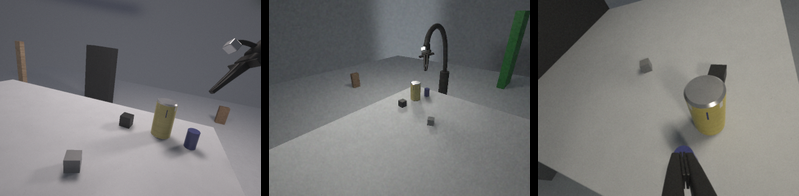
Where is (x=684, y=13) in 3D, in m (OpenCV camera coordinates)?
(0.077, -0.405, 0.650)

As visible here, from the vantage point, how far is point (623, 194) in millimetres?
276

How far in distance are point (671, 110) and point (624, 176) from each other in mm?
184

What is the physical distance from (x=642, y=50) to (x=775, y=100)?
0.488 metres

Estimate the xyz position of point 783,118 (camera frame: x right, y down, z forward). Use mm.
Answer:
(225, 40, 266)

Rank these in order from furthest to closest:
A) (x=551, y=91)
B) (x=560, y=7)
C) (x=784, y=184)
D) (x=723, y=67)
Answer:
(x=560, y=7) > (x=551, y=91) > (x=723, y=67) > (x=784, y=184)

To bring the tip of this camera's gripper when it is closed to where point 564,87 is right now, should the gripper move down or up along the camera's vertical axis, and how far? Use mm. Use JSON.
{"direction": "up", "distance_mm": 97}

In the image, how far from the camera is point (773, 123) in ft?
0.870

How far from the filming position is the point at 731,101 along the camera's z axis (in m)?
0.319

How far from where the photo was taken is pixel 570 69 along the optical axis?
68.5 centimetres

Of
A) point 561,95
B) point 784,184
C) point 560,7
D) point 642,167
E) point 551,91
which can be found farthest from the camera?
point 560,7

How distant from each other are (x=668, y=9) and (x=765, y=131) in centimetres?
74.9

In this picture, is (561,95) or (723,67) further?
(561,95)

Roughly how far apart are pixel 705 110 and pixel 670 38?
44.9 centimetres

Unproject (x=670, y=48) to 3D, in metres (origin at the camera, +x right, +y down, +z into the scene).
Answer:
(0.007, -0.190, 0.520)

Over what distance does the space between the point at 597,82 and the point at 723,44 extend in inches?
18.99

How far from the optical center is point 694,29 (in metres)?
0.542

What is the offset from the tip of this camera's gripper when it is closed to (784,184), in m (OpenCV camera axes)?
(0.170, 0.084, 0.096)

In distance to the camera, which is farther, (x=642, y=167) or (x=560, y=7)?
(x=560, y=7)

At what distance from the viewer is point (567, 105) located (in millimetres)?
515

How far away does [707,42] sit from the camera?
47.1 centimetres

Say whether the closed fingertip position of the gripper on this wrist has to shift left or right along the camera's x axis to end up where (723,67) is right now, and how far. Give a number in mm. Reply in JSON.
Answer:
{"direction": "right", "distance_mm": 124}

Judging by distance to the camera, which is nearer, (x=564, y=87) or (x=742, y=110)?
(x=742, y=110)

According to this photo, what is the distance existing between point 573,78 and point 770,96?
2.423ft

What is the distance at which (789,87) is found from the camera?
0.296 metres

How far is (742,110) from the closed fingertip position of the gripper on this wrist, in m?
0.238

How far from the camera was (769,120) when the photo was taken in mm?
271
